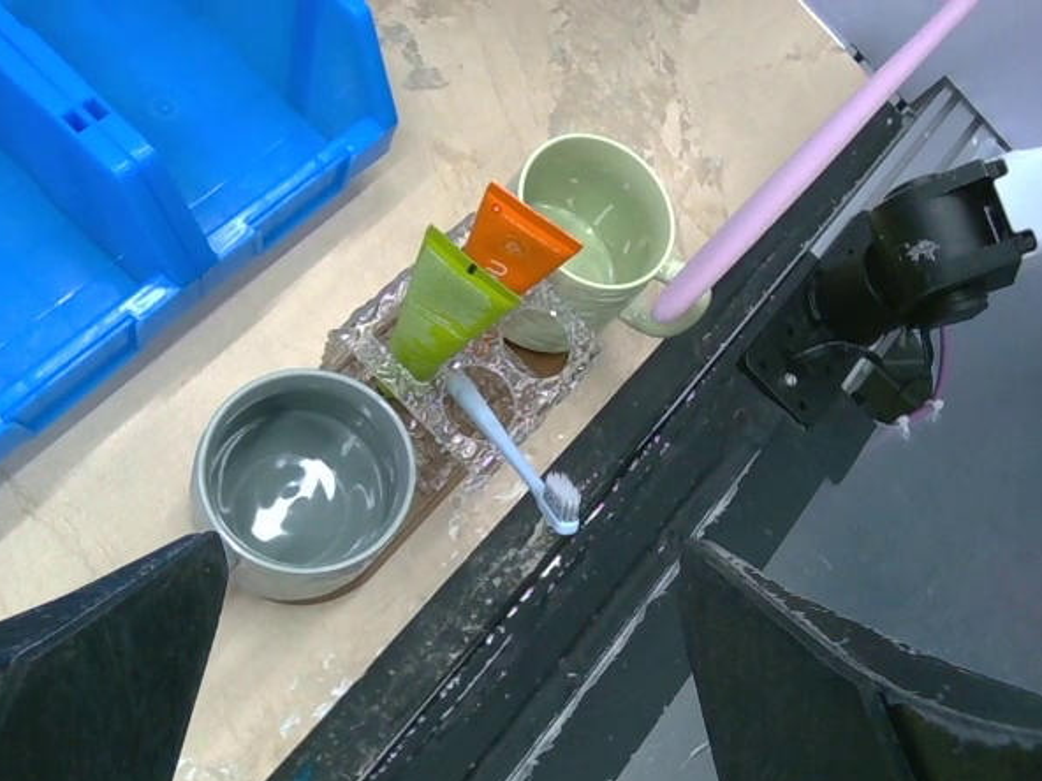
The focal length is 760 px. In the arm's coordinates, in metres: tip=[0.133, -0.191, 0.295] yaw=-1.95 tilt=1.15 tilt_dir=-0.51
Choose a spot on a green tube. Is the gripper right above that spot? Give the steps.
Green tube: at (458, 299)
Going straight down, the gripper lands at: (317, 616)
Gap right in the image ≈ 0.035 m
Gap up in the image ≈ 0.120 m
Image right, in the arm's axes = (cos(yaw), sin(yaw)) = (cos(-1.95), sin(-1.95)) = (-0.370, -0.929)
Image up, in the arm's axes = (-sin(yaw), cos(yaw)) = (0.929, -0.370)
Move = gap right × image right + gap up × image up = 0.035 × (-0.370, -0.929) + 0.120 × (0.929, -0.370) = (0.099, -0.077) m
New position = tip + move = (0.133, -0.191) + (0.099, -0.077) = (0.232, -0.268) m
Distance to move = √(0.099² + (-0.077)²) = 0.125 m
Lined up (within 0.02 m)? 0.125 ≥ 0.02, so no
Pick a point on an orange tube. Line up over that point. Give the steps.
Orange tube: at (521, 247)
Going straight down, the gripper lands at: (317, 616)
Gap right in the image ≈ 0.062 m
Gap up in the image ≈ 0.150 m
Image right, in the arm's axes = (cos(yaw), sin(yaw)) = (cos(-1.95), sin(-1.95)) = (-0.370, -0.929)
Image up, in the arm's axes = (-sin(yaw), cos(yaw)) = (0.929, -0.370)
Move = gap right × image right + gap up × image up = 0.062 × (-0.370, -0.929) + 0.150 × (0.929, -0.370) = (0.116, -0.113) m
New position = tip + move = (0.133, -0.191) + (0.116, -0.113) = (0.249, -0.304) m
Distance to move = √(0.116² + (-0.113)²) = 0.162 m
Already lined up (within 0.02 m)? 0.162 ≥ 0.02, so no
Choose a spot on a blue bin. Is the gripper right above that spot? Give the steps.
Blue bin: at (242, 83)
Going straight down, the gripper lands at: (317, 616)
Gap right in the image ≈ -0.072 m
Gap up in the image ≈ 0.327 m
Image right, in the arm's axes = (cos(yaw), sin(yaw)) = (cos(-1.95), sin(-1.95)) = (-0.370, -0.929)
Image up, in the arm's axes = (-sin(yaw), cos(yaw)) = (0.929, -0.370)
Move = gap right × image right + gap up × image up = -0.072 × (-0.370, -0.929) + 0.327 × (0.929, -0.370) = (0.330, -0.054) m
New position = tip + move = (0.133, -0.191) + (0.330, -0.054) = (0.463, -0.245) m
Distance to move = √(0.330² + (-0.054)²) = 0.334 m
Lined up (within 0.02 m)? 0.334 ≥ 0.02, so no
